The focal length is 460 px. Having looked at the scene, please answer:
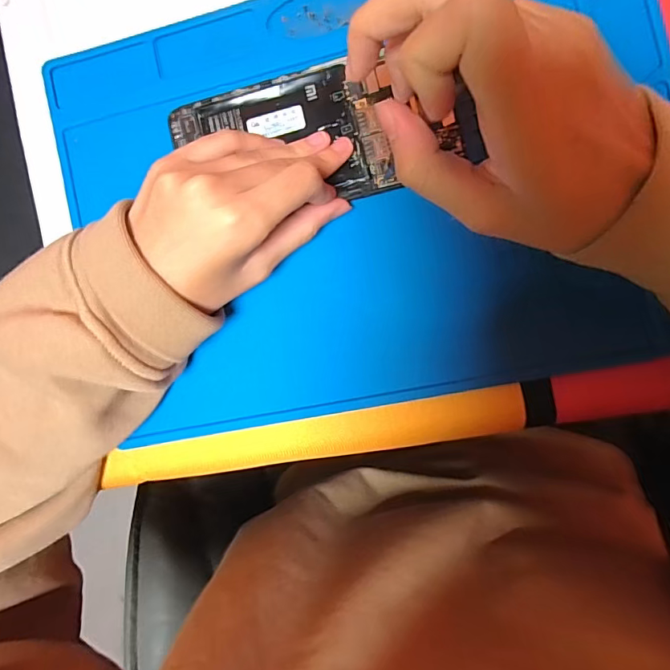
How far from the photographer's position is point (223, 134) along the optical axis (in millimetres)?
200

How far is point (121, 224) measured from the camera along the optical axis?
0.19 metres

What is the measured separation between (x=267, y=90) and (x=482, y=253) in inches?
5.59

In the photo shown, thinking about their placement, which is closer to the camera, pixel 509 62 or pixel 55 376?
pixel 509 62

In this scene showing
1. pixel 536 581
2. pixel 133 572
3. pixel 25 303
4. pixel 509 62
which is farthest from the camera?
pixel 133 572

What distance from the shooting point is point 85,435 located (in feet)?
0.69

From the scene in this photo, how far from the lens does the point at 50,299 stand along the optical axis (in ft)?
0.64

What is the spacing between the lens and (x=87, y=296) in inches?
7.57

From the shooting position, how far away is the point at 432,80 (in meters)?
0.12

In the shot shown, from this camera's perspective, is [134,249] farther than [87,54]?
No

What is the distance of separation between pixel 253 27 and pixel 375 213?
12.3 cm

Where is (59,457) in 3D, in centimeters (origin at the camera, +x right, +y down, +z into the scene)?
(-13.3, 5.7, 21.3)

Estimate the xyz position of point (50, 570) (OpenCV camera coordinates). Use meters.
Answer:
(-0.176, 0.142, 0.280)

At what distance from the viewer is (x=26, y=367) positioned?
18.6 cm

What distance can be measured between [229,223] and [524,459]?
376 mm

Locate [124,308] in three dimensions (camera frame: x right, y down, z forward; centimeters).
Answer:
(-9.4, -1.3, 19.1)

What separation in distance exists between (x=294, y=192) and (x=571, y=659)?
0.27 m

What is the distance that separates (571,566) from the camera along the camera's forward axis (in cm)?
33.9

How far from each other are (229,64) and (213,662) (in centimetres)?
30.2

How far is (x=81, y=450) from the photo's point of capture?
0.710ft

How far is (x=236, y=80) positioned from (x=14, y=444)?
0.22 metres

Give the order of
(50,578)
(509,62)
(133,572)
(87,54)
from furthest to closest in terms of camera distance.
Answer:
(133,572)
(50,578)
(87,54)
(509,62)

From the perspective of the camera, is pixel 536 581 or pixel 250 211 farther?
pixel 536 581
